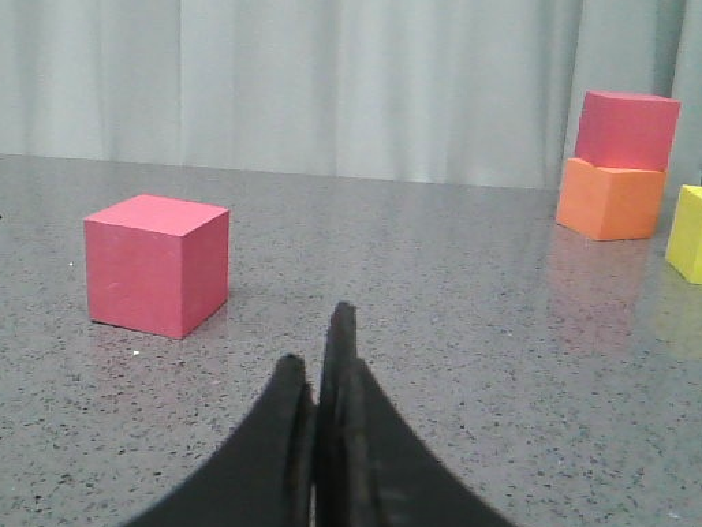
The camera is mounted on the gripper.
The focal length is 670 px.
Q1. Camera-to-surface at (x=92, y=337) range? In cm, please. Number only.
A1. 36.1

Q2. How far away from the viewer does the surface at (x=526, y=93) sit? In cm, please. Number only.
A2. 74.9

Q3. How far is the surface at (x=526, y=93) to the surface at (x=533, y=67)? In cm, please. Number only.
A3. 2.8

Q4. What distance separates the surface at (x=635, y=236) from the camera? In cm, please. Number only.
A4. 61.0

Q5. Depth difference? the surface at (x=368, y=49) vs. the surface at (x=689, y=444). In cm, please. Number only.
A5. 42.6

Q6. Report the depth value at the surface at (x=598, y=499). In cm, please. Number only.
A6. 26.7

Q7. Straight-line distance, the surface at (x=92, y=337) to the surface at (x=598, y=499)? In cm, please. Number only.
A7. 26.0

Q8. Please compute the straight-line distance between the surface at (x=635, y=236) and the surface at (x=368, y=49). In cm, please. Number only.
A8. 33.9

